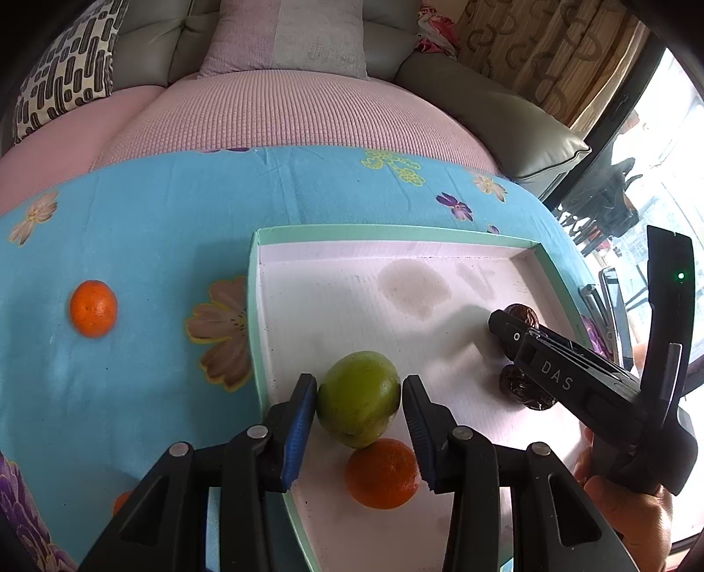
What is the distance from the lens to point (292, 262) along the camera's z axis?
0.563 feet

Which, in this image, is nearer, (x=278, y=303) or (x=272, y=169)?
(x=278, y=303)

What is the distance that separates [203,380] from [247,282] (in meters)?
0.058

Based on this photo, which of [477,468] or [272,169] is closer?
[477,468]

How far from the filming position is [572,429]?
6.79 inches

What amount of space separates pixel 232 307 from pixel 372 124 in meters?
0.347

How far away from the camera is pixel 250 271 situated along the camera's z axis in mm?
129

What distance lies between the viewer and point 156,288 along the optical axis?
0.138 metres

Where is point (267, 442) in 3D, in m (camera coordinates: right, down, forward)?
(-0.027, 0.041, 0.072)

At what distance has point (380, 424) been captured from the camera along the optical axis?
103 millimetres

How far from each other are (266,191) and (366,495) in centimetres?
22.3

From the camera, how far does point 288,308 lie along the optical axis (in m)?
0.157

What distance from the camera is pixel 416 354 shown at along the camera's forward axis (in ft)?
0.544

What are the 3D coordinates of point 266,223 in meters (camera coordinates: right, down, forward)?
(-0.067, -0.065, 0.186)

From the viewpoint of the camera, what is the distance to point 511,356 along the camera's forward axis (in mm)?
176

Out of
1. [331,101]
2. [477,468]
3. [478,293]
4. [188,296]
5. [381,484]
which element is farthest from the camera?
[331,101]

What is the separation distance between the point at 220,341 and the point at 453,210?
257 mm

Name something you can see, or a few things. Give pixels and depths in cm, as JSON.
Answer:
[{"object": "green fruit", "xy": [359, 398], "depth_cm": 10.0}, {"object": "tray", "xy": [396, 231], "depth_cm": 18.3}, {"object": "blue cloth", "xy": [154, 229], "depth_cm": 15.5}, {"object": "orange", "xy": [381, 473], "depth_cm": 9.9}]
